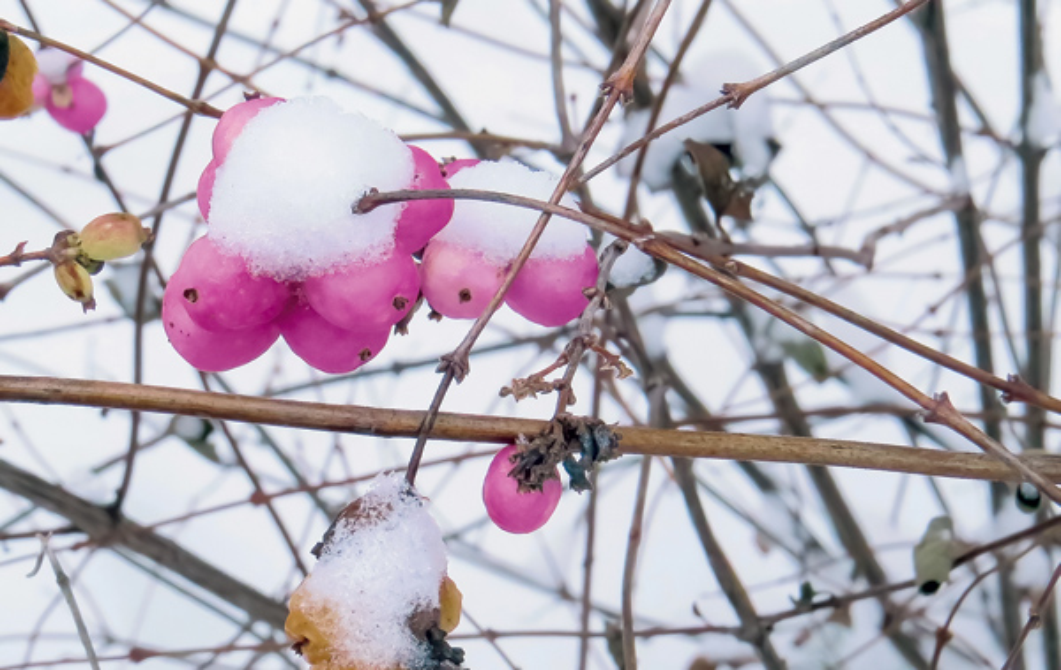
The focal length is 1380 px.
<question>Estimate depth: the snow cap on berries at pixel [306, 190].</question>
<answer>I'd say 134 mm.</answer>
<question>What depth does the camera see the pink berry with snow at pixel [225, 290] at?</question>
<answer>Somewhere near 130 mm.</answer>
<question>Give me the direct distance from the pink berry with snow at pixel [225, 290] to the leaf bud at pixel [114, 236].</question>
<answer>Around 16 mm, point to point.</answer>
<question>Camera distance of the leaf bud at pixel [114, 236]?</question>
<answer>Depth: 138 mm.</answer>
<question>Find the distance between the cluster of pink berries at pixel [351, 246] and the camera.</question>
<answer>The camera is 131 mm from the cluster of pink berries at pixel [351, 246].</answer>
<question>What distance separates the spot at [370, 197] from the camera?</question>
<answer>It's about 130 mm away.</answer>
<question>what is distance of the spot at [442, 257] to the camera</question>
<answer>Roughly 142 mm.</answer>
